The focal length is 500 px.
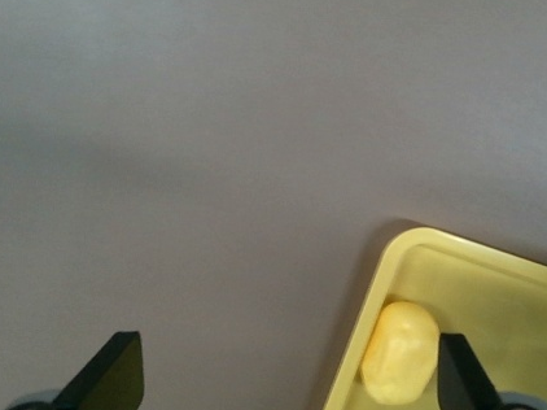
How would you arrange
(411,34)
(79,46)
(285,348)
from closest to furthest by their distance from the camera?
1. (411,34)
2. (79,46)
3. (285,348)

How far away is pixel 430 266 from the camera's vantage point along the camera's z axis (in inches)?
17.69

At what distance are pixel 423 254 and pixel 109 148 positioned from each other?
29.7 centimetres

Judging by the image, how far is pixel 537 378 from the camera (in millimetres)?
459

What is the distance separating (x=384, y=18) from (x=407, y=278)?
23.0 cm

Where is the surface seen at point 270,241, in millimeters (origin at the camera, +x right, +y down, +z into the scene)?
(-2, 33, 463)

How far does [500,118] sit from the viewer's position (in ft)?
1.357

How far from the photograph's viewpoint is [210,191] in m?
0.459

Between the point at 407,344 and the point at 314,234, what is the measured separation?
0.124 meters

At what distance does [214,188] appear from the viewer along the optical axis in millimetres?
458

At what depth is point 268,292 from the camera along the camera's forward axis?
18.61 inches

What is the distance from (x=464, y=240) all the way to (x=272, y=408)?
0.800ft

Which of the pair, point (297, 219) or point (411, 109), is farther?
point (297, 219)

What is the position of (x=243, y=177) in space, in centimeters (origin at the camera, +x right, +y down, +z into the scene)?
(-2.6, -2.5, 45.3)

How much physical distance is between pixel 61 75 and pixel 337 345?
0.349 meters

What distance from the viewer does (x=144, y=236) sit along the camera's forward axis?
475 mm

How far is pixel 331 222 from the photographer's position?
45.2cm

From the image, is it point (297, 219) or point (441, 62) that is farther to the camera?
point (297, 219)

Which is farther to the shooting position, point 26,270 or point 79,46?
point 26,270

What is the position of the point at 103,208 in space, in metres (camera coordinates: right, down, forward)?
(-0.154, 0.002, 0.474)

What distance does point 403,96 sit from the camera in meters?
0.420

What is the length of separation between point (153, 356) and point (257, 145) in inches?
8.88

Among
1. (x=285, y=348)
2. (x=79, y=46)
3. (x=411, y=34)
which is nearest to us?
(x=411, y=34)
